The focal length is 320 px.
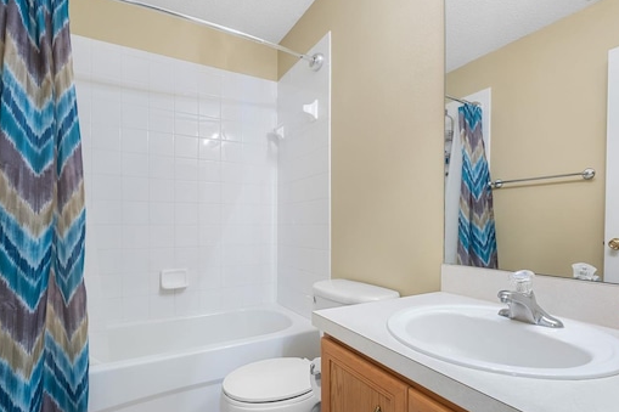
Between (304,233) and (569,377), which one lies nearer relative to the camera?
(569,377)

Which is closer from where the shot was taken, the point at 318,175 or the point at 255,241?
the point at 318,175

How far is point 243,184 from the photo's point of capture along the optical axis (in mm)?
2461

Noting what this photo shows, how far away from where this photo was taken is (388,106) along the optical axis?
57.3 inches

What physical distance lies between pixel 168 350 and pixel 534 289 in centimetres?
212

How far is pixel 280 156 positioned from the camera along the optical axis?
2527 mm

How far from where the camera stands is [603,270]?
2.46 feet

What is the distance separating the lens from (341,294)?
4.54 feet

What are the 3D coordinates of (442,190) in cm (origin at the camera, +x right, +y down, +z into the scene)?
(50, -6, 119)

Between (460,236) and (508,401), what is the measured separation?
0.76 metres

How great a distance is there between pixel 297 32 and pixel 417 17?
1181mm

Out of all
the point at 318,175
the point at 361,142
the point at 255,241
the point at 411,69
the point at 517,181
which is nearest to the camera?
the point at 517,181

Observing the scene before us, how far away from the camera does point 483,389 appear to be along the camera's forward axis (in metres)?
0.46

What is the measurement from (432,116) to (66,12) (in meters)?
1.64

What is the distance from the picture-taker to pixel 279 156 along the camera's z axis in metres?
2.55

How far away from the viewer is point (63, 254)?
1393 mm

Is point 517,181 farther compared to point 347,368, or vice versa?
point 517,181

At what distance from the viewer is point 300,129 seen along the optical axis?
222 centimetres

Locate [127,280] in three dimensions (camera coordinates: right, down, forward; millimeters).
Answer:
(-1160, 479, 2081)

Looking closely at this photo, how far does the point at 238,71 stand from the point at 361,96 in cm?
124

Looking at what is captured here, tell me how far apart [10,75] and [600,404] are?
1.95 m

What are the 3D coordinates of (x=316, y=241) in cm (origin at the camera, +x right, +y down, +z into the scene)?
(5, 23, 201)

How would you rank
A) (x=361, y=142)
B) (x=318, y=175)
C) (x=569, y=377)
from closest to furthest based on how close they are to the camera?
(x=569, y=377) → (x=361, y=142) → (x=318, y=175)
